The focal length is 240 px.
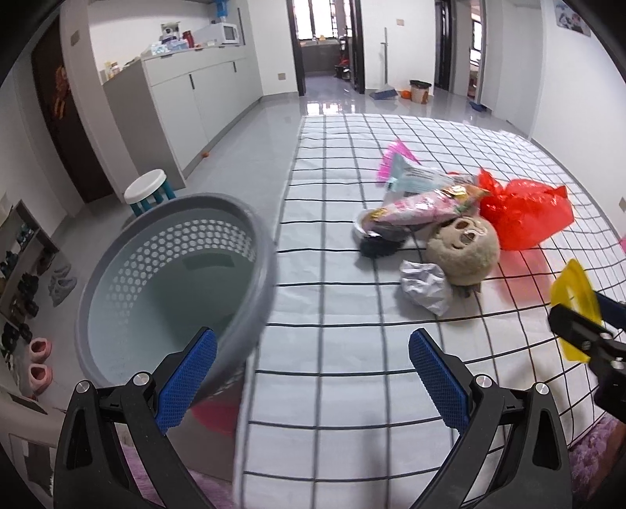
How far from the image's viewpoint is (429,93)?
2.214 metres

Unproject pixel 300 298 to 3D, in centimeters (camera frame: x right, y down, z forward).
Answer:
(-1.1, 3.0, 19.6)

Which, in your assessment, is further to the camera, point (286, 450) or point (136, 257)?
point (136, 257)

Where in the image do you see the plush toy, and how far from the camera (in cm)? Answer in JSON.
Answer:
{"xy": [463, 250], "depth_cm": 15.6}

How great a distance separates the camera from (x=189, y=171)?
4.259ft

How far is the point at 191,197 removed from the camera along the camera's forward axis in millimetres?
276

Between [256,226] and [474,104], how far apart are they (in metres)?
3.730

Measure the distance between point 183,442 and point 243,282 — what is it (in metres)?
0.514

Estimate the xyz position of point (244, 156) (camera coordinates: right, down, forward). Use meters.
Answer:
(-0.442, -0.673, 1.387)

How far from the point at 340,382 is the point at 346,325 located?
0.148 ft

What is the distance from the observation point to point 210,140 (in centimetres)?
146.9

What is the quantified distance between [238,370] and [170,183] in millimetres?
1432

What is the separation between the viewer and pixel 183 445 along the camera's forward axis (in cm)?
42.8

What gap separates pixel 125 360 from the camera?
216 mm

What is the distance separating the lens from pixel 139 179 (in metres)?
0.988

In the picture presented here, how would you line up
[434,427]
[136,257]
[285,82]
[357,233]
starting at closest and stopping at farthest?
1. [434,427]
2. [357,233]
3. [136,257]
4. [285,82]

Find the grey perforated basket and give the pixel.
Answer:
(250,243)

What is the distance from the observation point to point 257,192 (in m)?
1.104

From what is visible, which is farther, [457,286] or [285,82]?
[285,82]
